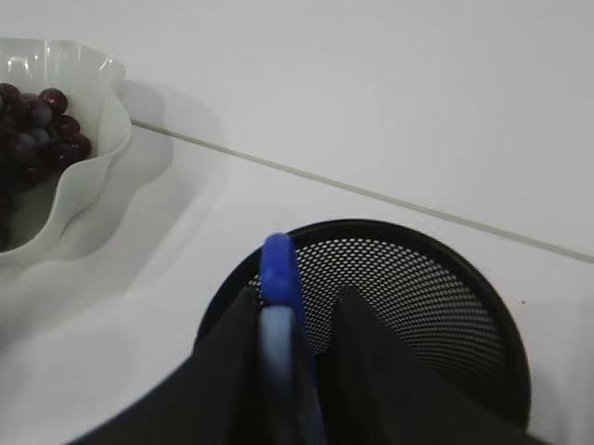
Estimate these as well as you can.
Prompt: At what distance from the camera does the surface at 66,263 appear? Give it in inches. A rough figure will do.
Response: 11 inches.

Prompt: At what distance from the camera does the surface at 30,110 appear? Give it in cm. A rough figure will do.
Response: 29 centimeters.

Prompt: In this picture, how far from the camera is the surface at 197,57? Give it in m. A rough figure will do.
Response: 0.40 meters.

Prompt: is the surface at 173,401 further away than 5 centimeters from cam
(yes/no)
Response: Yes.

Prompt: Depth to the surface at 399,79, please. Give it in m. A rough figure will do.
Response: 0.35 meters.

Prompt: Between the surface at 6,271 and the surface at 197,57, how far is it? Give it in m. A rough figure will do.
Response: 0.23 meters.

